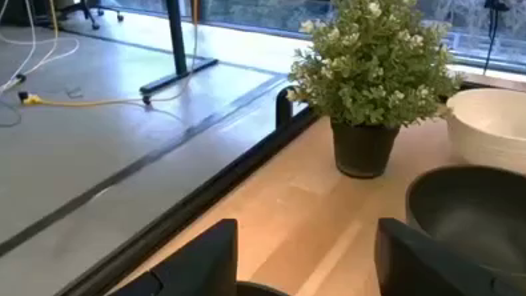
Which way should the gripper move sideways to bump into the potted plant, right or left, from the camera's view? Format: JSON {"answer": "right"}
Someone sharing the camera's viewpoint is told to glance toward the potted plant. With 12 o'clock straight ahead, should they glance nearer 9 o'clock or 3 o'clock? Format: JSON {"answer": "3 o'clock"}
